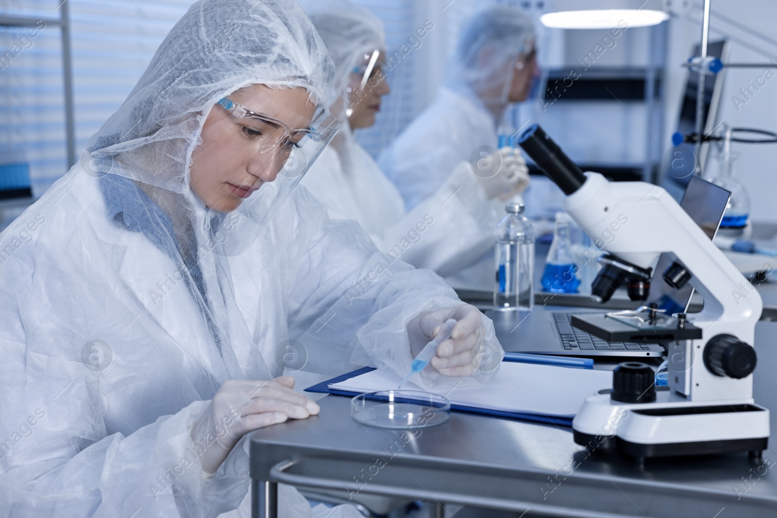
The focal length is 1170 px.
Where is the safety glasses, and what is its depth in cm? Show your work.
Location: (271, 129)
Opposite edges: (218, 103), (319, 141)
Size in the image = √((319 − 218)² + (141 − 103)²) = 108 px
Real size ≈ 12.5 cm
Distance = focal length × real size / size in the image = 1170 × 12.5 / 108 = 135.4 cm
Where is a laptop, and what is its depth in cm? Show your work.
Location: (584, 344)
Opposite edges: (510, 351), (729, 195)
Size in the image = √((729 − 510)² + (351 − 195)²) = 269 px
Real size ≈ 33.4 cm
Distance = focal length × real size / size in the image = 1170 × 33.4 / 269 = 145.3 cm
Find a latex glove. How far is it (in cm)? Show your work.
Location: (244, 415)
Opposite edges: (195, 442), (293, 390)
Size in the image = √((293 − 195)² + (442 − 390)²) = 111 px
Real size ≈ 11.0 cm
Distance = focal length × real size / size in the image = 1170 × 11.0 / 111 = 115.9 cm
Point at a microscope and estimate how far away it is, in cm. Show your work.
Location: (686, 339)
Opposite edges: (534, 124), (714, 453)
Size in the image = √((714 − 534)² + (453 − 124)²) = 375 px
Real size ≈ 34.5 cm
Distance = focal length × real size / size in the image = 1170 × 34.5 / 375 = 107.6 cm
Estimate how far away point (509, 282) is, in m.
1.762
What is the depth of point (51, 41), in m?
2.166
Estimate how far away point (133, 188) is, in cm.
129.6
